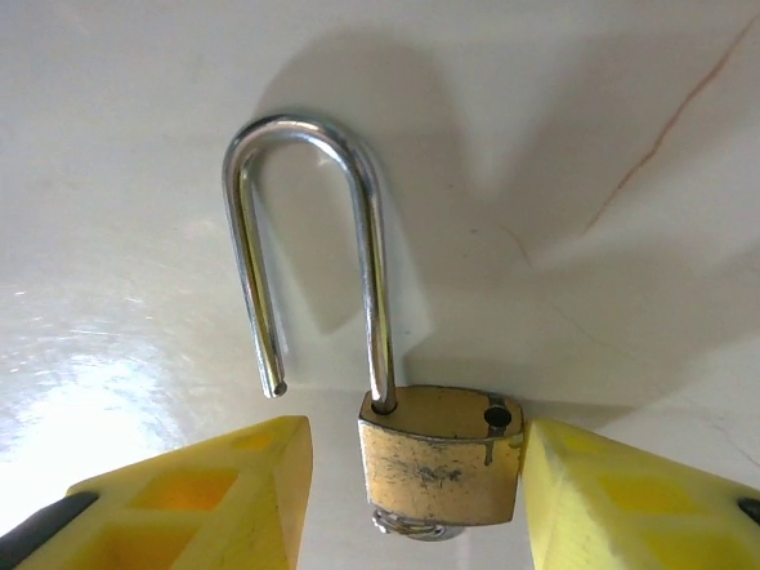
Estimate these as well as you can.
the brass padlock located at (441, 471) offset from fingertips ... 0.004 m right, 0.002 m down, 0.005 m back
